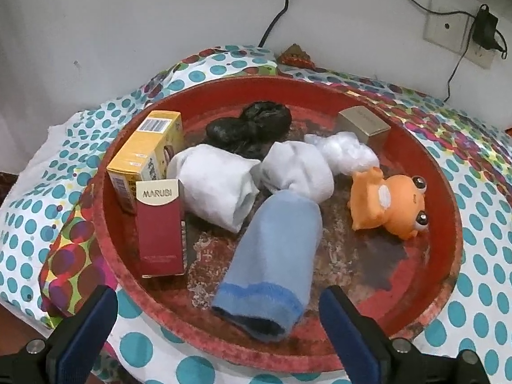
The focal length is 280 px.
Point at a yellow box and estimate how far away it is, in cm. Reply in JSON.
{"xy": [143, 158], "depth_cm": 19.9}
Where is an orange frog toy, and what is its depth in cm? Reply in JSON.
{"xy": [394, 202], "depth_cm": 18.5}
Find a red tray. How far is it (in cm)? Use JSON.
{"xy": [399, 283], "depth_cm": 17.9}
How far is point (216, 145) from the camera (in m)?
0.252
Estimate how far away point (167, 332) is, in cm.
16.9
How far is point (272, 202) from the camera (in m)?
0.178
